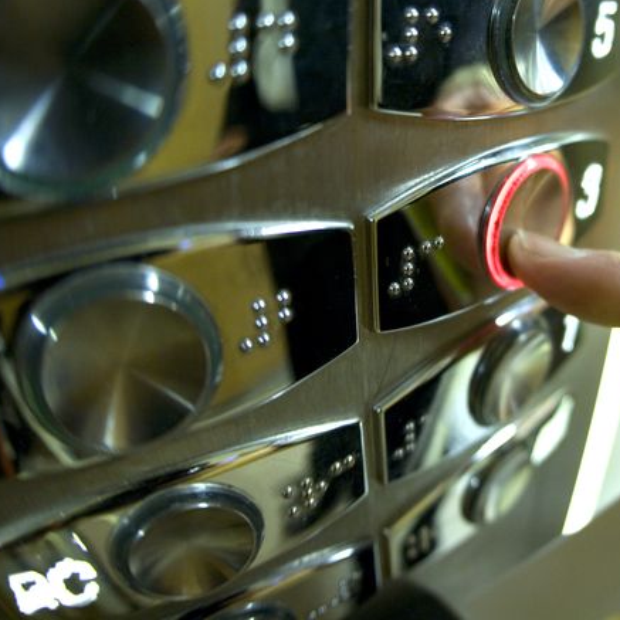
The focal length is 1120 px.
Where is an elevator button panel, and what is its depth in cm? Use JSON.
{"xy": [109, 351], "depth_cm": 15.3}
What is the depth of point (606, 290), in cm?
20.3
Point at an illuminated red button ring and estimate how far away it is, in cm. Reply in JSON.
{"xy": [524, 210], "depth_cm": 19.9}
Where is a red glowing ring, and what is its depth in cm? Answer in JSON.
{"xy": [505, 203], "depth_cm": 19.5}
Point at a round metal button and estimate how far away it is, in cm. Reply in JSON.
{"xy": [64, 68], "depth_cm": 13.8}
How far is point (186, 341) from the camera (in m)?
0.159
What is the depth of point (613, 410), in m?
0.253
